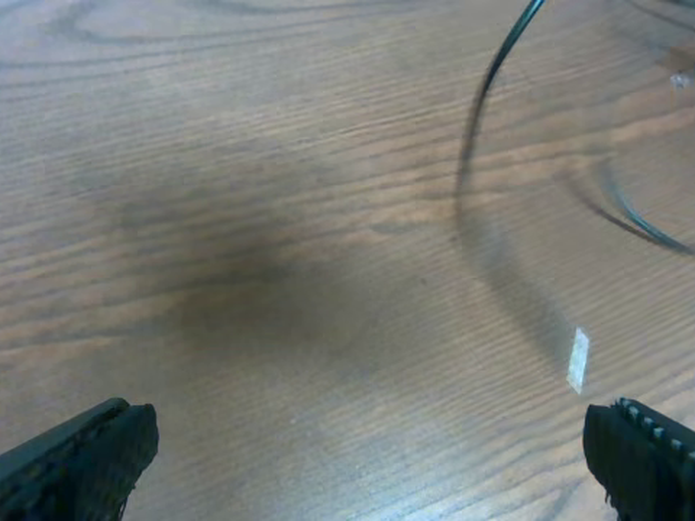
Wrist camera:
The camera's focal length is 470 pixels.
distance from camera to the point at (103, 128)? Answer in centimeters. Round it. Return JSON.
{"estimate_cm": 33}

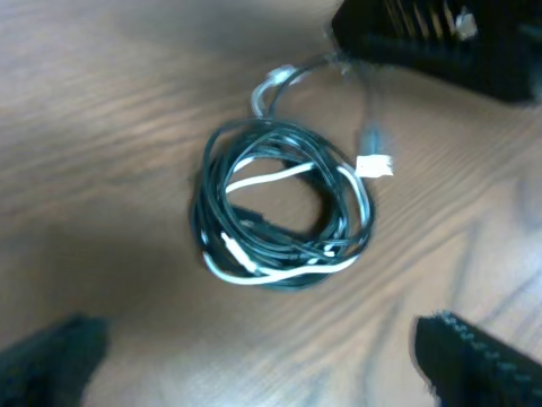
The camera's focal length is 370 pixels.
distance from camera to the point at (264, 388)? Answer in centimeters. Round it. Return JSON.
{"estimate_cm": 22}

